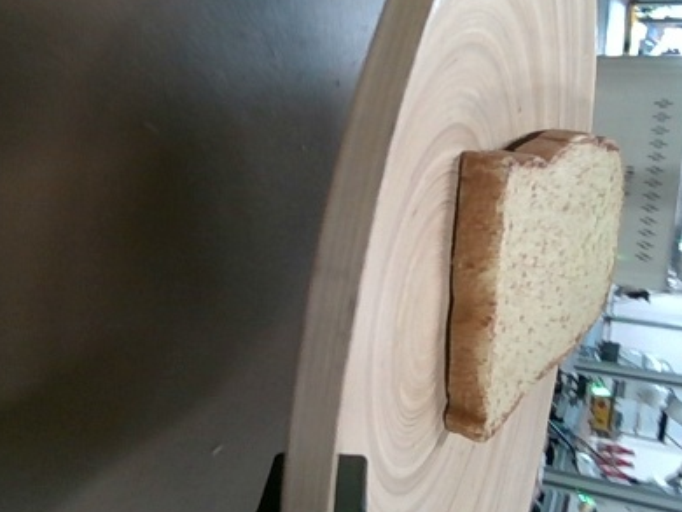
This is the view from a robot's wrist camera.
Point 525,69 — depth (millimetres)? 248
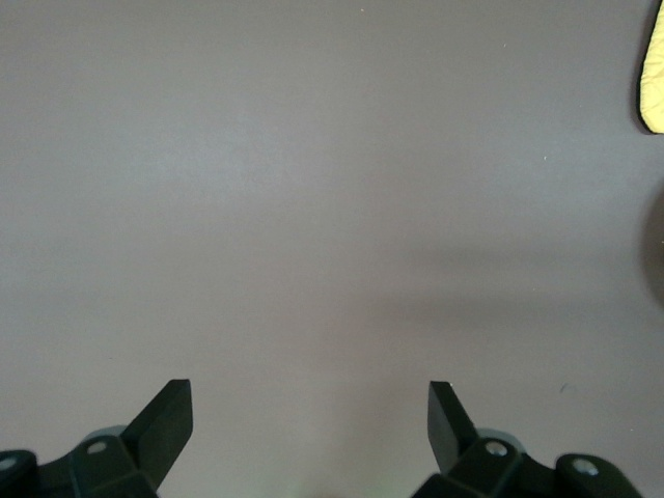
Point 357,370 — depth (millimetres)? 672
